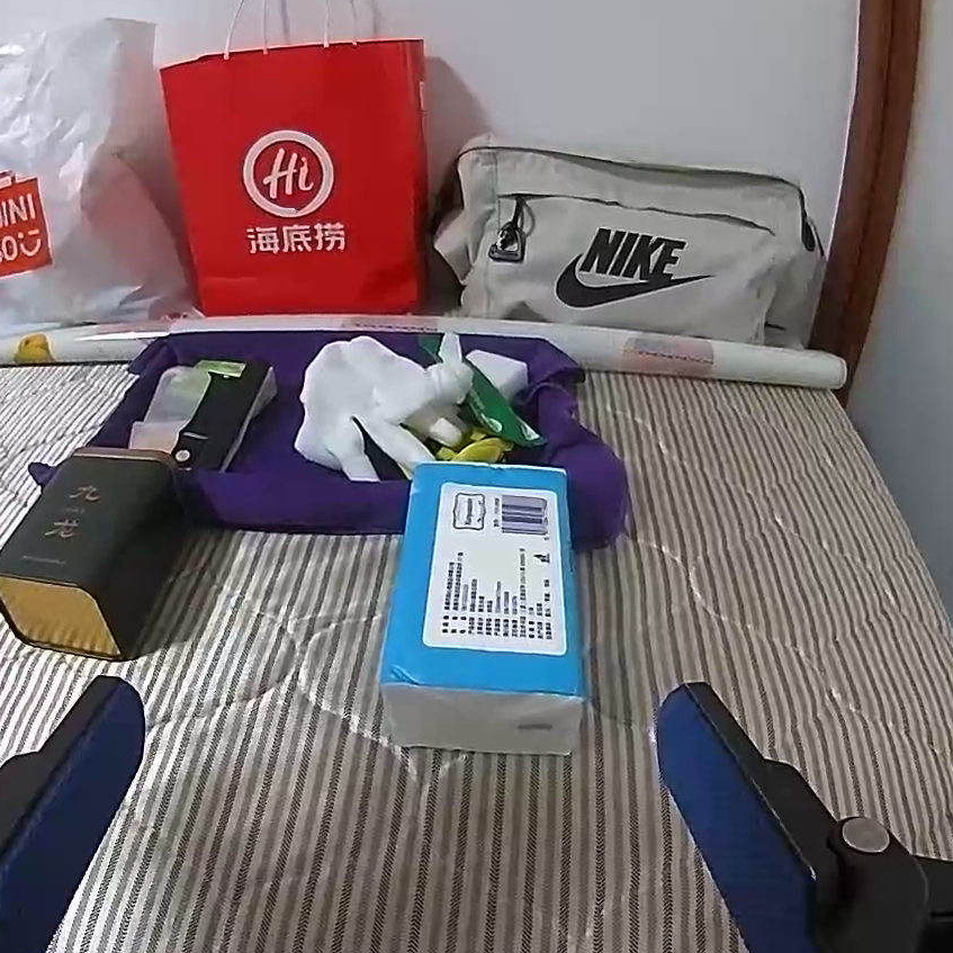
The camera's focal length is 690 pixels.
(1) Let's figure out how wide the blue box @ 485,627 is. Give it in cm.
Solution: 8.7 centimetres
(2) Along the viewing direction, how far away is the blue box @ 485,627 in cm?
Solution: 30.7 centimetres
